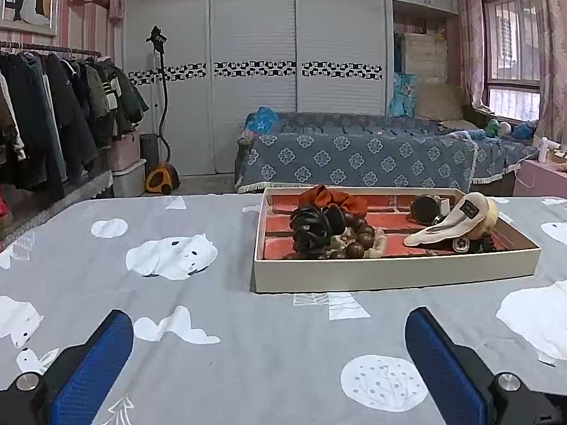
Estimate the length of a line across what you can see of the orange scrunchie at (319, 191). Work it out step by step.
Real span ≈ 9.2 cm
Edges: (302, 193), (366, 205)
Span in the image = sqrt((366 - 302)^2 + (205 - 193)^2) = 65 px
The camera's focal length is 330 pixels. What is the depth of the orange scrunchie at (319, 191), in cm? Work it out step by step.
Distance = focal length * real span / span in the image = 330 * 9.2 / 65 = 46.7 cm
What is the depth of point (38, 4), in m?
1.620
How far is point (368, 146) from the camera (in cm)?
161.5
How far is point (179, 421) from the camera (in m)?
0.173
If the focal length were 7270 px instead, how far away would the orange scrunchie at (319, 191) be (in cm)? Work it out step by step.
Distance = focal length * real span / span in the image = 7270 * 9.2 / 65 = 1029.0 cm
